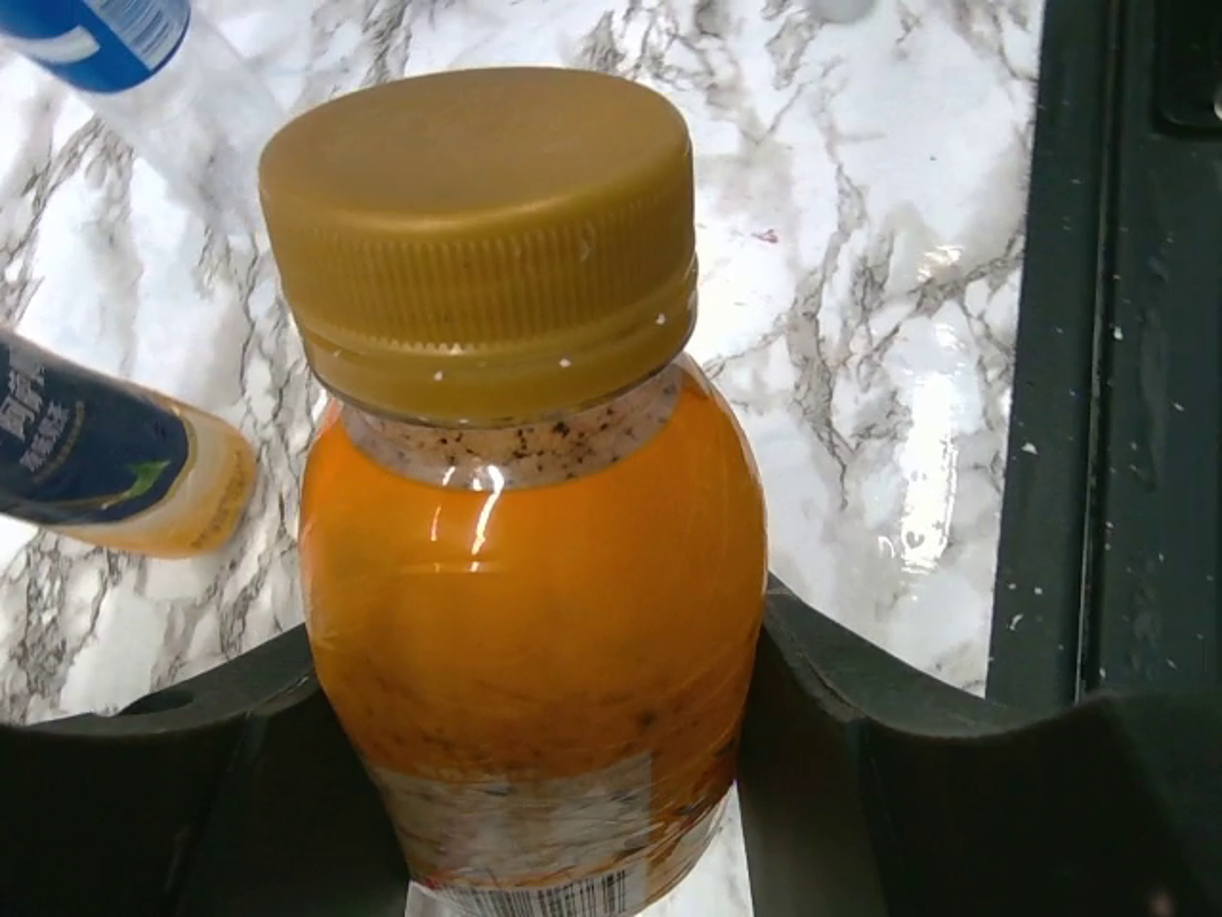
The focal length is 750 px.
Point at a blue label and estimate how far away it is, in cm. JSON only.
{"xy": [104, 46], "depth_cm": 26.5}
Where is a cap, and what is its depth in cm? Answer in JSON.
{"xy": [482, 230], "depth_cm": 5.4}
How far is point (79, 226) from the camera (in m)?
0.391
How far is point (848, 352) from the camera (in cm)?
31.8
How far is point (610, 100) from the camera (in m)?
0.069
